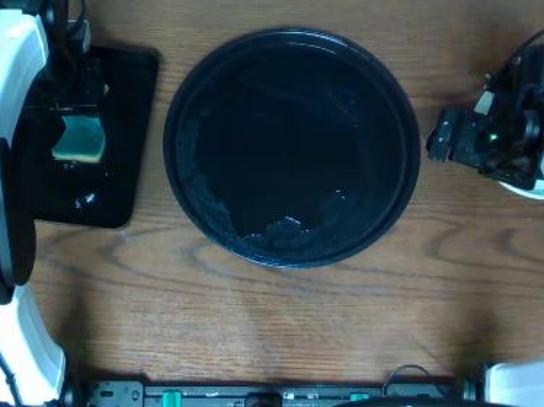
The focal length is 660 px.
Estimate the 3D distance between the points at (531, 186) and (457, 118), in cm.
12.5
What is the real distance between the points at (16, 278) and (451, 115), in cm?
55.2
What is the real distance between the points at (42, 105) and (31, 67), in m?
0.192
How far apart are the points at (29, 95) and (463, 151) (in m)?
0.526
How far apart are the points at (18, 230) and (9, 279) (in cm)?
3.8
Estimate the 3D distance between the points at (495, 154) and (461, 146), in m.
0.047
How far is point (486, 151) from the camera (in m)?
0.768
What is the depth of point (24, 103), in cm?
80.5
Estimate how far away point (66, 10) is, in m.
0.750
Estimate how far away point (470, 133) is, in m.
0.792
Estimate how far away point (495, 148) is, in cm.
74.8
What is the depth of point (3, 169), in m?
0.485
